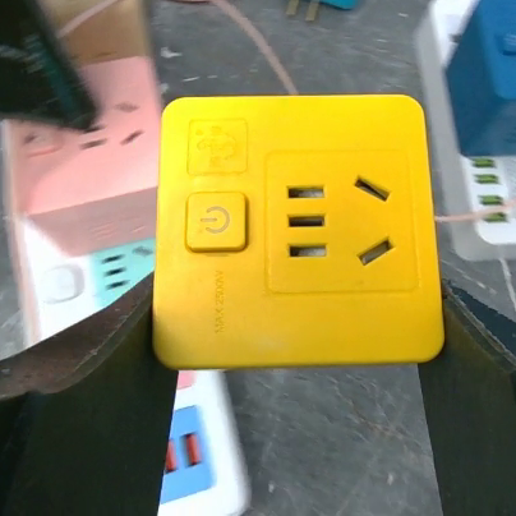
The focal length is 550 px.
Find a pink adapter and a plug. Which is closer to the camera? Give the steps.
Pink adapter: pixel (84, 171), depth ≈ 20.7 cm
Plug: pixel (299, 279), depth ≈ 11.0 cm
Depths: 11.0 < 20.7
Answer: plug
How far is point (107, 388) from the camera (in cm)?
8.8
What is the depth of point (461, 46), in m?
0.284
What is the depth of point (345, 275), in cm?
11.1
